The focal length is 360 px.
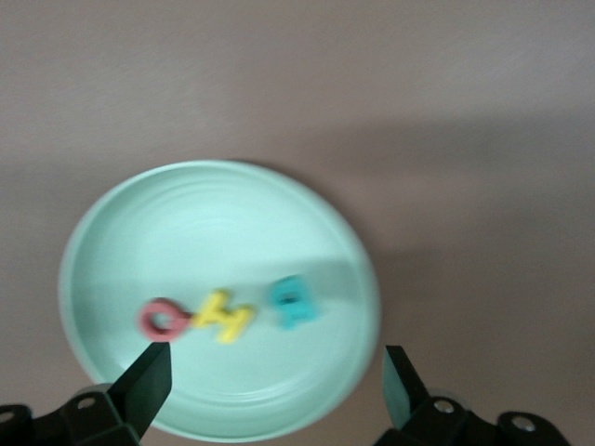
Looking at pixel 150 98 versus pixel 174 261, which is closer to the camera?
pixel 150 98

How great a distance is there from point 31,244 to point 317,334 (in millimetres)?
208

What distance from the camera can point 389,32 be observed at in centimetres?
20.7

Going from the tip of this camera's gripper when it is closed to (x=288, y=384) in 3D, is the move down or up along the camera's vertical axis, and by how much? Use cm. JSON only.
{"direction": "down", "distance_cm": 5.2}

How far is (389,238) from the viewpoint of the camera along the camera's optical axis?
0.240m

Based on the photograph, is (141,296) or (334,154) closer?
(334,154)

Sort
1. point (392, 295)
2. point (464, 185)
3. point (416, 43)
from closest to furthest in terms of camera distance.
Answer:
1. point (416, 43)
2. point (464, 185)
3. point (392, 295)

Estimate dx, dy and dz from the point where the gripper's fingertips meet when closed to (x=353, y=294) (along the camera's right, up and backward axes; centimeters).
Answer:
(4.5, 1.9, -7.1)

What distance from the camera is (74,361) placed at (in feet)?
0.890

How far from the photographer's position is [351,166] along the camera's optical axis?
0.228 meters

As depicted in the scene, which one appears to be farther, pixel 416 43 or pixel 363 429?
pixel 363 429

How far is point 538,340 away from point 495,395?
0.053m

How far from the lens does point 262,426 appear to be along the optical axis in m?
0.258

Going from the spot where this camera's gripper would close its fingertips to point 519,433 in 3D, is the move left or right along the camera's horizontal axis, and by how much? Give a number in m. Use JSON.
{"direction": "right", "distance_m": 0.067}

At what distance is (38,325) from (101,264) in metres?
0.082

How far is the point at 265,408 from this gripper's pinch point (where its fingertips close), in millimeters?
123

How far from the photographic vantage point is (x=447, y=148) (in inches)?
8.81

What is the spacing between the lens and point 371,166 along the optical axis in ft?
0.748

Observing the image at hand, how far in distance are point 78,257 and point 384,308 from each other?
205 millimetres

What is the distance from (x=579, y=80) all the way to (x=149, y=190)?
0.267 m

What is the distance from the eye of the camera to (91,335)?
0.806 ft

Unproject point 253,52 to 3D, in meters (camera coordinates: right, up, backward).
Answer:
(-0.028, 0.103, -0.212)

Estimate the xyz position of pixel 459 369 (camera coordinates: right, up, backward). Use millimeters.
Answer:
(118, -106, -265)

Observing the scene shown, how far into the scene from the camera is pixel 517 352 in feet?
0.855

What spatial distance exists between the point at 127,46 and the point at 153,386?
19.1 centimetres

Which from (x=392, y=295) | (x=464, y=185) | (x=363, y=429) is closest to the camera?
(x=464, y=185)

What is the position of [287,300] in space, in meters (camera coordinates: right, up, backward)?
(-0.009, -0.049, -0.242)
